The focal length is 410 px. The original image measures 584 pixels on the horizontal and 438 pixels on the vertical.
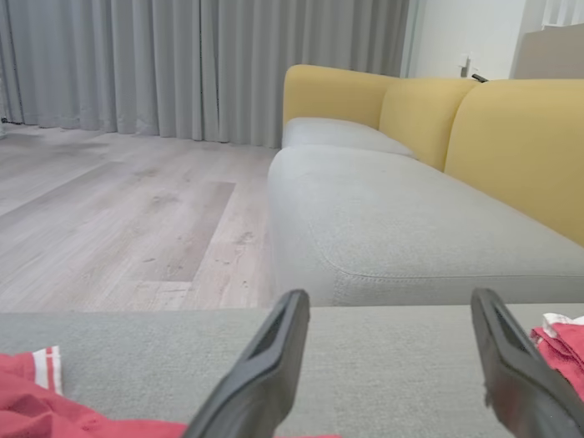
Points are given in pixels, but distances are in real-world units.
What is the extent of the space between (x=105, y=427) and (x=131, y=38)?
3666 millimetres

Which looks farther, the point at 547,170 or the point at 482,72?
the point at 482,72

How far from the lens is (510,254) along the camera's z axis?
61.0cm

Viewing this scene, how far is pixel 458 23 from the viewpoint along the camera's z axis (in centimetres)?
231.9

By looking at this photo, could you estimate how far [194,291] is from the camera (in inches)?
46.33

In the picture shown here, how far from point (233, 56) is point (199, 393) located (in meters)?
3.494

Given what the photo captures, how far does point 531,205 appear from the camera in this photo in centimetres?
96.1

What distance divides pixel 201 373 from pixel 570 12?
6.591 ft

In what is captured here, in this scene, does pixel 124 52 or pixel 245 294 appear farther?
pixel 124 52

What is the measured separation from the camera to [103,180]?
220.9cm

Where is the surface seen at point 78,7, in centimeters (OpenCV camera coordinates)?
(-144.9, -145.8, 336.2)

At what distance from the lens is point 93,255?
1.374 m

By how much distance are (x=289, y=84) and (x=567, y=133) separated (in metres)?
2.137

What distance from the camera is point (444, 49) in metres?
2.496

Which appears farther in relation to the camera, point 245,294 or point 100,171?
point 100,171

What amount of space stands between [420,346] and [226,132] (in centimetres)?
346.6

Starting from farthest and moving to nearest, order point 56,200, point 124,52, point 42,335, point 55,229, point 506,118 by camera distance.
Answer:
point 124,52
point 56,200
point 55,229
point 506,118
point 42,335

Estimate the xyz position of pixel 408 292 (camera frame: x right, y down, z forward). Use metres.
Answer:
(0.163, 0.103, 0.553)

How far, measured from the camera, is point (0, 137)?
2946mm

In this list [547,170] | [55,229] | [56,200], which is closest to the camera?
[547,170]

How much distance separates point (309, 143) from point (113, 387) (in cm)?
154.8

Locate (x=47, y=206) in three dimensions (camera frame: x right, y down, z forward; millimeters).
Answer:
(-908, -37, 1782)

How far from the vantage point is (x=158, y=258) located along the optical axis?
1.372 meters
